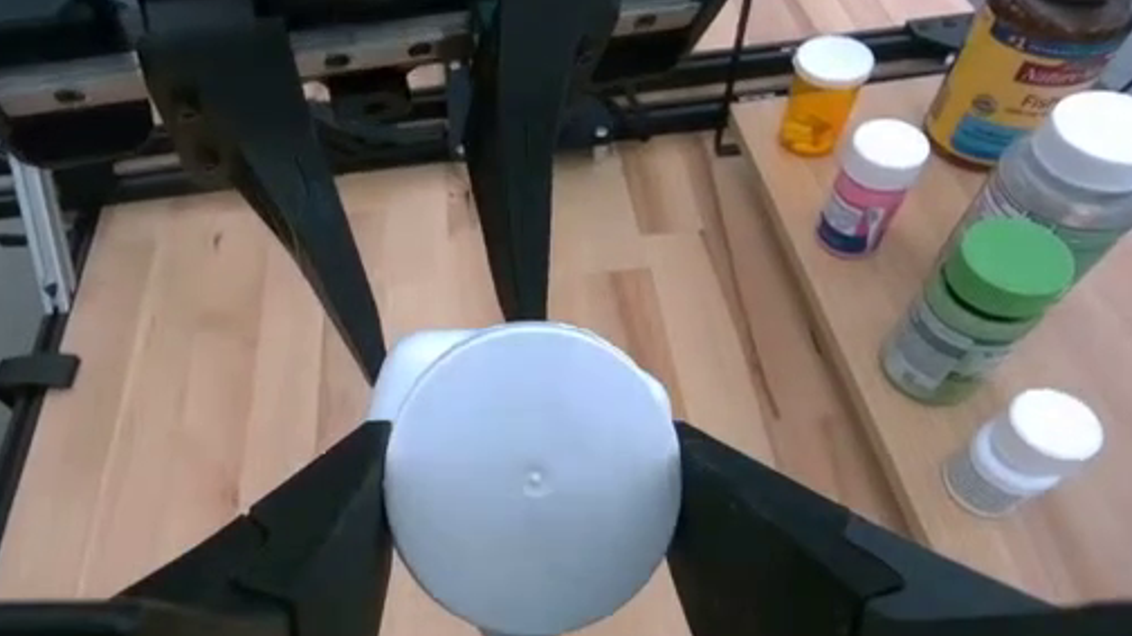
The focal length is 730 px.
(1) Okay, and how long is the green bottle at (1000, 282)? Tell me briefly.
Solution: Probably 10.3 centimeters.
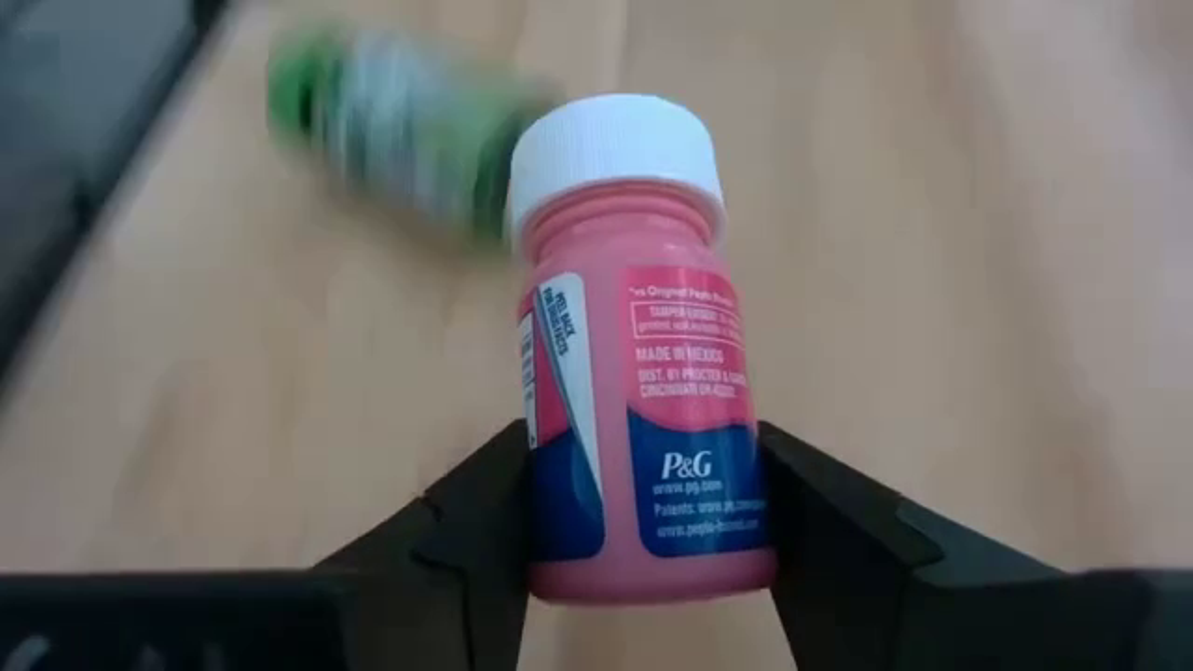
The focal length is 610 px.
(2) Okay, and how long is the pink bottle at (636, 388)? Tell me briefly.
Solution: Probably 7.6 centimeters.
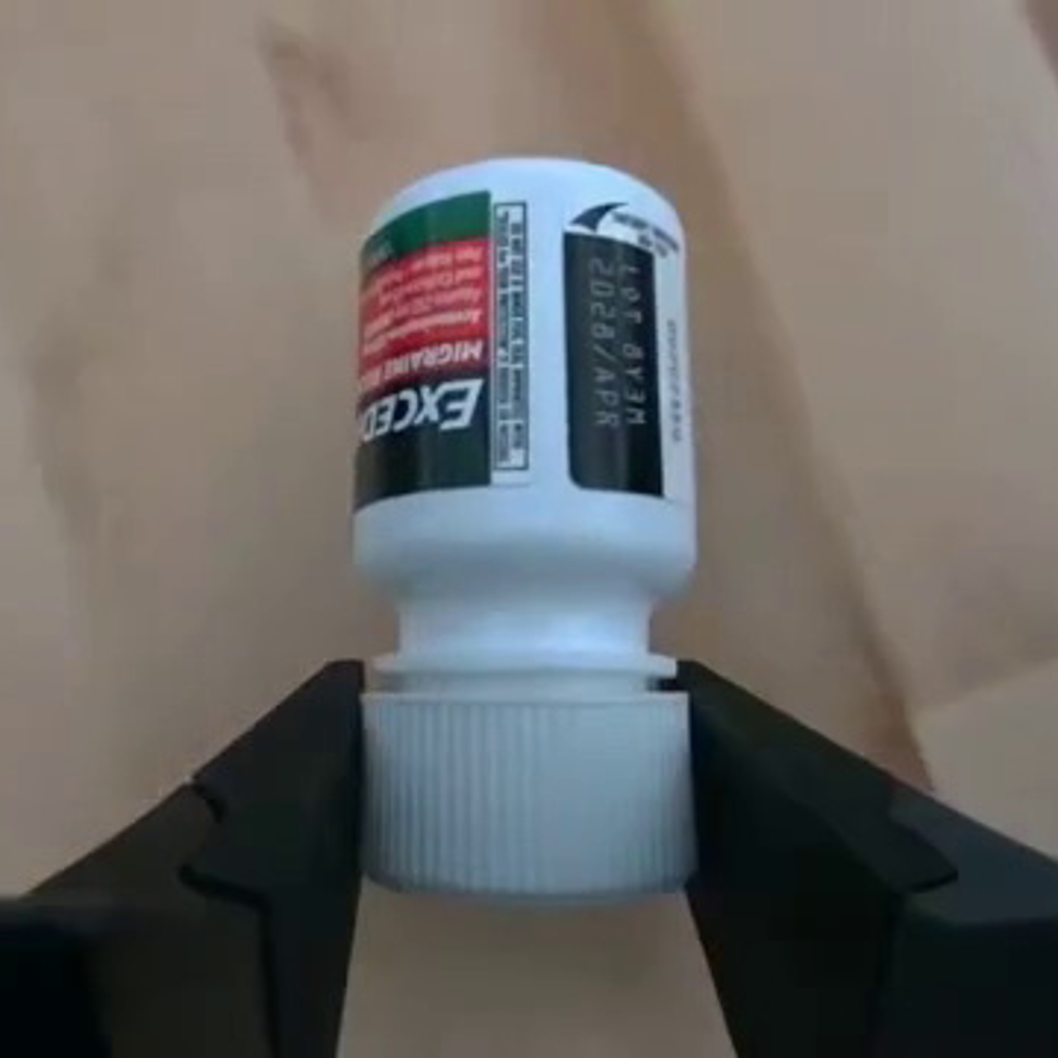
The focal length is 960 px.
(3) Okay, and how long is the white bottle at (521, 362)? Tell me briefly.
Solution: Probably 6.7 centimeters.
